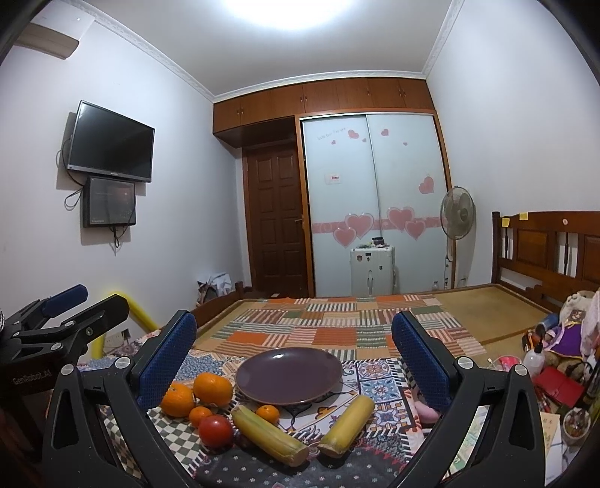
the surface at column 270, row 207 depth value: 3.01m
the surface at column 335, row 398 depth value: 0.32m
the surface at column 328, row 433 depth value: 0.21m
the surface at column 198, row 376 depth value: 0.31m
the surface at column 426, row 166 depth value: 1.96m
the surface at column 132, row 280 depth value: 1.30m
